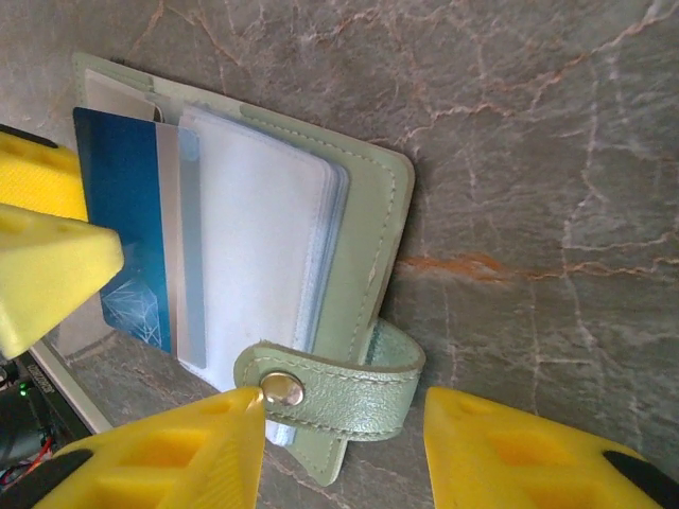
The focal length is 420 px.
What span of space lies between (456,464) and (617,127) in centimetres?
6.1

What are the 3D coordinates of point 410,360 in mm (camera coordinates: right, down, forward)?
(15, 25, 96)

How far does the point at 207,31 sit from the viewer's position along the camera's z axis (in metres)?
0.123

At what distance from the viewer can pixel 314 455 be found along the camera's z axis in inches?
5.12

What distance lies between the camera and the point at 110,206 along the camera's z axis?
139 mm

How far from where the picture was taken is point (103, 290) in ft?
0.508

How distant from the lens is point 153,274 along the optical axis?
0.139 metres

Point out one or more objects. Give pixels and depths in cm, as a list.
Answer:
- pockets (255,223): 11.1 cm

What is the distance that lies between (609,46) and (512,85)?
0.015 meters

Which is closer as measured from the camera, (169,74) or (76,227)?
(76,227)

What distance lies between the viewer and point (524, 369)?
8.5 centimetres

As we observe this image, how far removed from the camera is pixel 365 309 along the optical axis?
0.328 ft

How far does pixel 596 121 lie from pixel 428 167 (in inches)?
1.25

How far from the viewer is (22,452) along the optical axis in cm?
33.6

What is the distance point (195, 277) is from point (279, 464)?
7.8 cm

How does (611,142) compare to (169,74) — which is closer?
(611,142)

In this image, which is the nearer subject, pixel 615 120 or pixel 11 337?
pixel 615 120

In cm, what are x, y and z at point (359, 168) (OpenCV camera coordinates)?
(0.3, -1.9, 9.4)
